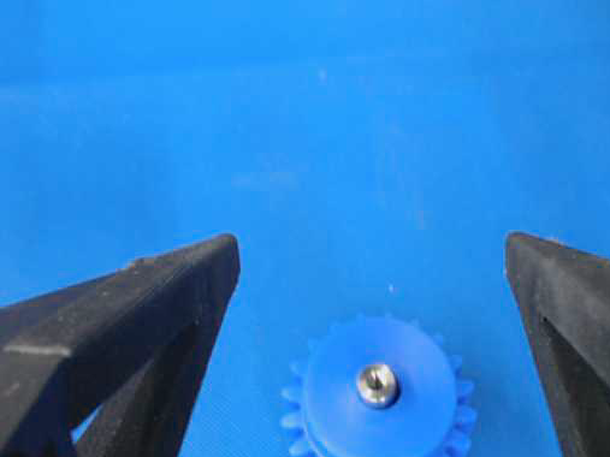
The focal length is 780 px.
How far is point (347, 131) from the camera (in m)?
0.35
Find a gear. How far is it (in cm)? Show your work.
Pixel: (350, 415)
Opposite edges: (283, 396), (471, 394)
Apparent size = sqrt((471 - 283)^2 + (396 - 394)^2) = 188 px
Actual size: about 6.2 cm
Depth = focal length * actual size / apparent size = 780 * 6.2 / 188 = 25.7 cm
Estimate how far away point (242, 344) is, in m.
0.29
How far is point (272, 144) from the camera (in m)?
0.35
